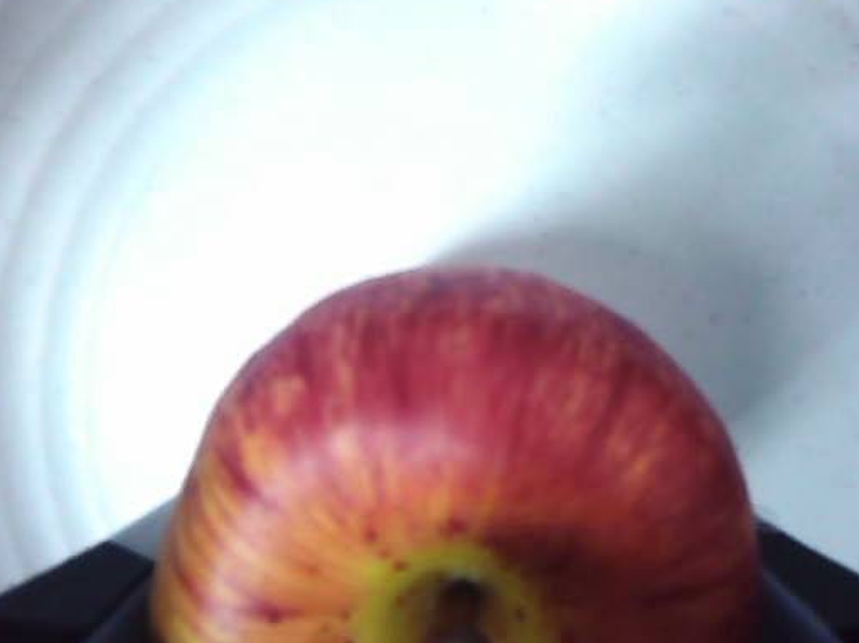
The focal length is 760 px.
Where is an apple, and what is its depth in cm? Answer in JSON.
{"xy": [464, 468], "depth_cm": 7.3}
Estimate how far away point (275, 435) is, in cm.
7.5
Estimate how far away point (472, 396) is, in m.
0.074
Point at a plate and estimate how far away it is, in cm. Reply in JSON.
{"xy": [182, 128], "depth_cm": 13.5}
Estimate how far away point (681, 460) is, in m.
0.077
